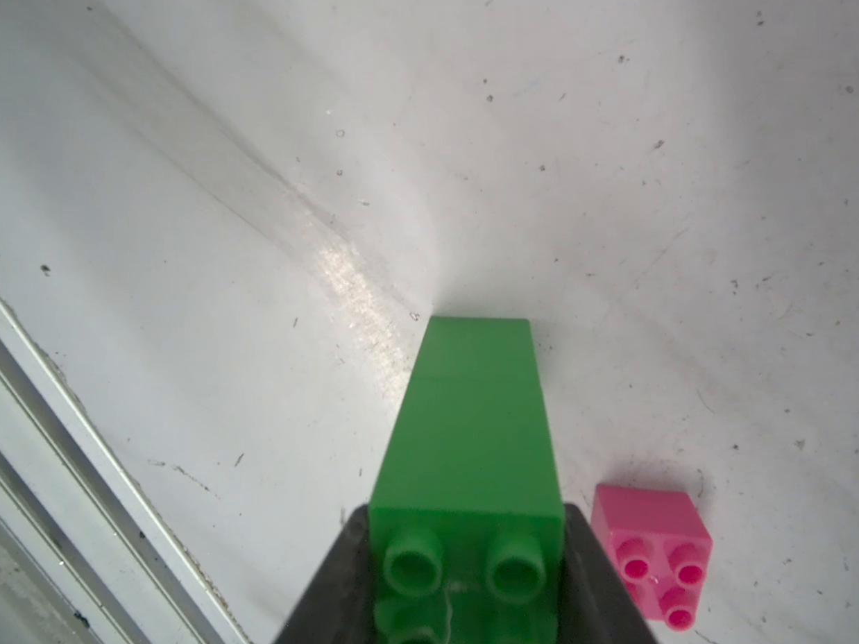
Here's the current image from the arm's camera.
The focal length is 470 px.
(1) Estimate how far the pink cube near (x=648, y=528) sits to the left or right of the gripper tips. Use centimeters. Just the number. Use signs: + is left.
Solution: -5.4
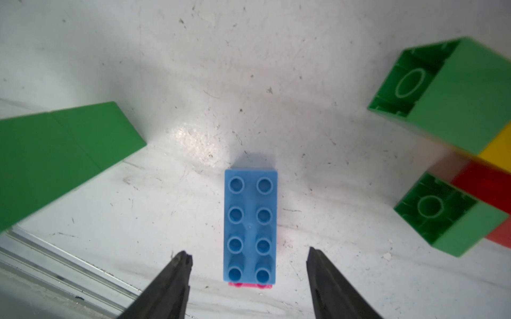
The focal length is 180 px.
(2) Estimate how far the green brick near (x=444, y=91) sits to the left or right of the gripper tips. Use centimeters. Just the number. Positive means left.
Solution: -7.9
